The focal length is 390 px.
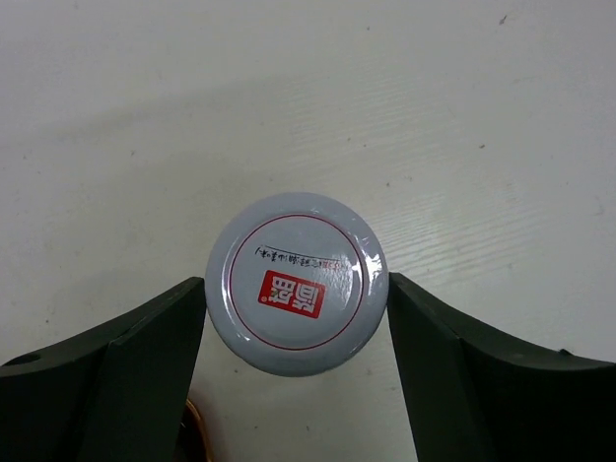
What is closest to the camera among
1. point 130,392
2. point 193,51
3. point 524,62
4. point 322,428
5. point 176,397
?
point 130,392

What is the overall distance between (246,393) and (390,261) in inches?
4.22

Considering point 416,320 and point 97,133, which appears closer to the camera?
point 416,320

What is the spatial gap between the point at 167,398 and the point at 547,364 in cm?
9.5

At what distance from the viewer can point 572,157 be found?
224mm

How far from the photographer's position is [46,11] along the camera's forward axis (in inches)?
11.00

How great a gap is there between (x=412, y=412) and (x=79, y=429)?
0.286ft

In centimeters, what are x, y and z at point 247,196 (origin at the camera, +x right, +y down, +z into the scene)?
(-3.6, -2.1, 23.4)

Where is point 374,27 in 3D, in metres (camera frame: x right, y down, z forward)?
(0.043, -0.134, 0.254)

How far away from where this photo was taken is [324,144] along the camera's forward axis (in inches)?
9.36

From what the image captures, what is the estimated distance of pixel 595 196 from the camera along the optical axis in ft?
0.71

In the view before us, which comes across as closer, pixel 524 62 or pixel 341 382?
pixel 341 382

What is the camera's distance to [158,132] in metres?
0.25

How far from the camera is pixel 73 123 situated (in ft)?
0.84

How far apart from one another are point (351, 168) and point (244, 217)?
116 millimetres

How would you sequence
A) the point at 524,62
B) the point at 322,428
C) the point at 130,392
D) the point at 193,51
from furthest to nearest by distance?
the point at 193,51 > the point at 524,62 > the point at 322,428 > the point at 130,392

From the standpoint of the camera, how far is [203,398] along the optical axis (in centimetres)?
21.0

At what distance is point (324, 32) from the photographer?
0.26 m

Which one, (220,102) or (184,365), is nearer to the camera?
(184,365)

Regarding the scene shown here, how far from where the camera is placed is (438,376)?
0.294 feet

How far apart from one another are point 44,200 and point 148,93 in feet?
0.31

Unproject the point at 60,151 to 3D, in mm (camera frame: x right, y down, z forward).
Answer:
(-162, -52, 252)

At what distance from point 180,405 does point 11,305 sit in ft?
0.59
